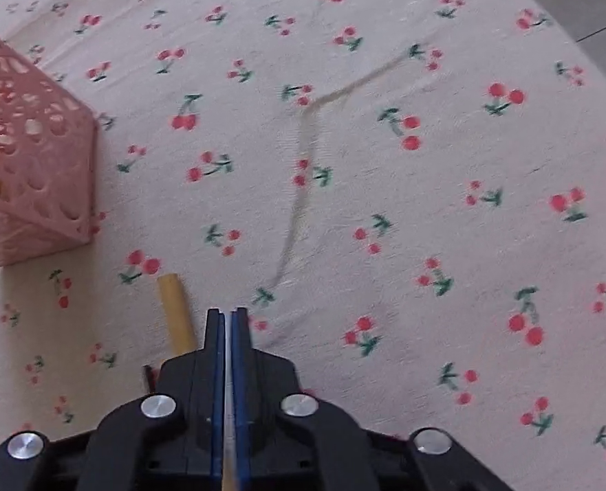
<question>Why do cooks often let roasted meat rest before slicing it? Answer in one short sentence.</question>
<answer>Resting helps the meat keep more of its juices when it is cut.</answer>
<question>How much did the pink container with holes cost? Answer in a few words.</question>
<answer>Can't tell from the photo.</answer>
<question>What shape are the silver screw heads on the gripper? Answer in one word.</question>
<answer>Round</answer>
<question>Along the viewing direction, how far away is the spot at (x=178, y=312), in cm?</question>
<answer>Estimated at 14.0 centimeters.</answer>
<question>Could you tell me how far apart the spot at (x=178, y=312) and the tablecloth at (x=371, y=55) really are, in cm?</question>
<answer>Best guess: 12.0 centimeters.</answer>
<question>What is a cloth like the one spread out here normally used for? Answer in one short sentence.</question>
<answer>It is normally used to cover and protect a table.</answer>
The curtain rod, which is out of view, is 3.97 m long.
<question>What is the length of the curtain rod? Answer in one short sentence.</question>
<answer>The curtain rod is 3.97 m long.</answer>
